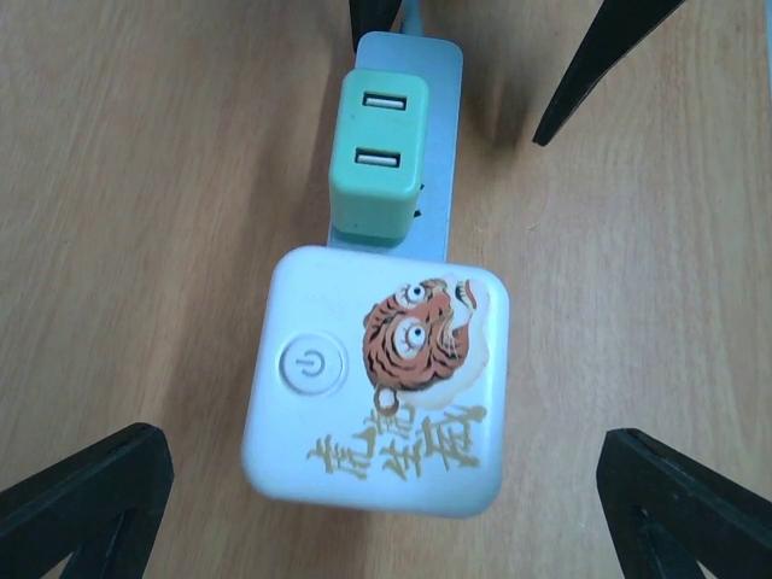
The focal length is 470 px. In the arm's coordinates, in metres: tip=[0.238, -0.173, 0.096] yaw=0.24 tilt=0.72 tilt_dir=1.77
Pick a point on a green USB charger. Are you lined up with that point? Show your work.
Green USB charger: at (379, 145)
Going straight down, the gripper lands at: (384, 451)
Offset right in the image ≈ -0.002 m
Offset up in the image ≈ 0.080 m
Image right, in the arm's axes = (cos(yaw), sin(yaw)) = (cos(0.24), sin(0.24)) = (0.971, 0.238)
Image up, in the arm's axes = (-sin(yaw), cos(yaw)) = (-0.238, 0.971)
Move = offset right × image right + offset up × image up = -0.002 × (0.971, 0.238) + 0.080 × (-0.238, 0.971) = (-0.021, 0.077) m
Target = tip + move = (0.238, -0.173) + (-0.021, 0.077) = (0.217, -0.096) m
Length of the move = √((-0.021)² + 0.077²) = 0.080 m
Lined up (within 0.02 m)? 0.080 ≥ 0.02, so no
